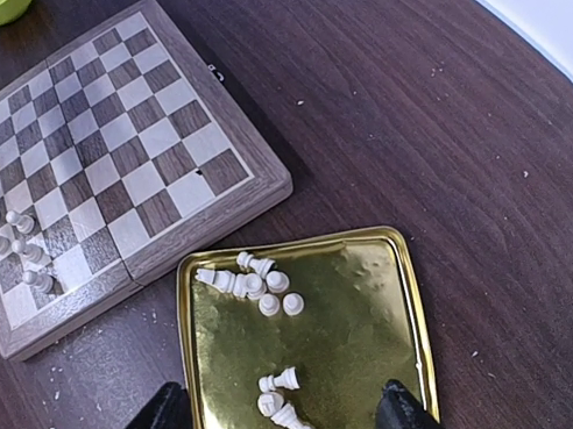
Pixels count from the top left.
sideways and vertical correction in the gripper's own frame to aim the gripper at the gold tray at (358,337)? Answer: right 5.9 cm; down 12.2 cm
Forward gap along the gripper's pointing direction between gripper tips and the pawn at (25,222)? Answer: 19.2 cm
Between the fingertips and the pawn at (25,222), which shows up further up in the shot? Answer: the pawn at (25,222)
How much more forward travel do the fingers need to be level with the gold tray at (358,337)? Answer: 14.4 cm
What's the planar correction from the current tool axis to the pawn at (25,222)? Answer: left 21.5 cm; down 5.5 cm
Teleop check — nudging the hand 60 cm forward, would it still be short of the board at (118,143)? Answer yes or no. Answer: no
